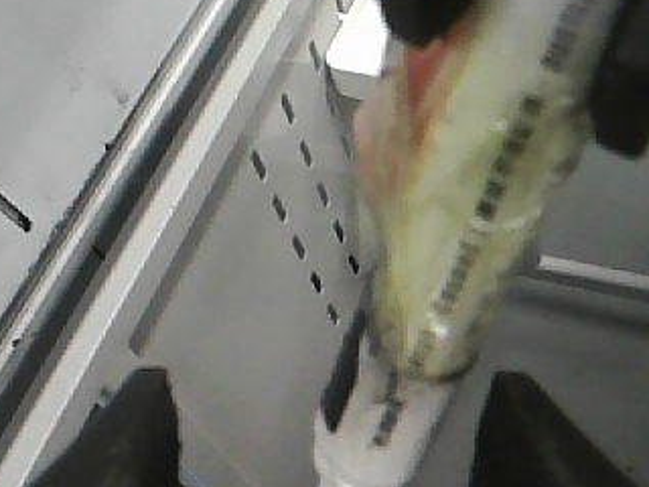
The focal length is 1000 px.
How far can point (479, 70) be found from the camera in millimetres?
91

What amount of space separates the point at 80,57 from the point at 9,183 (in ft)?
0.180

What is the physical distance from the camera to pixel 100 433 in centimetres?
9.5

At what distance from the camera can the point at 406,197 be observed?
0.331 feet

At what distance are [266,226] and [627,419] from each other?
0.721 m

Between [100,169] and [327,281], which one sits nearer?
[100,169]

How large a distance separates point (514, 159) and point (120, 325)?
34.5cm

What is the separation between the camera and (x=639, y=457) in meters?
1.108

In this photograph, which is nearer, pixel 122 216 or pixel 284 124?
pixel 122 216

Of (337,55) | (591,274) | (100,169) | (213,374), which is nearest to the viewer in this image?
(100,169)

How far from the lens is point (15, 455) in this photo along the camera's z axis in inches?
15.34

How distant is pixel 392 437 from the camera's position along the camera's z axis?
4.66 inches

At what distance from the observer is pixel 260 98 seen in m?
0.513

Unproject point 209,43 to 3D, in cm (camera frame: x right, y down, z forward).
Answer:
(-5.1, -8.9, 44.0)

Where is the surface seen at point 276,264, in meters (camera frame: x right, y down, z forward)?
(-0.027, 0.012, 0.566)

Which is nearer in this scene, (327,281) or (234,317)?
(234,317)

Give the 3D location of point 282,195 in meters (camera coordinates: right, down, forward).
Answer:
(-0.023, -0.027, 0.558)

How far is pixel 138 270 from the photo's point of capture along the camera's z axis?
0.425 meters

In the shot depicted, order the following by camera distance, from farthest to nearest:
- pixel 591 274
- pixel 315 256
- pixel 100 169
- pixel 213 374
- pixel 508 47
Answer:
pixel 591 274 > pixel 315 256 > pixel 213 374 > pixel 100 169 > pixel 508 47

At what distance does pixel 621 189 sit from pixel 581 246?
0.325ft

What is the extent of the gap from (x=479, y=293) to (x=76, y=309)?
31.9cm

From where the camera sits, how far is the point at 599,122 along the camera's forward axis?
0.287 ft

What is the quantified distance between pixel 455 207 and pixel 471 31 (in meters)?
0.018
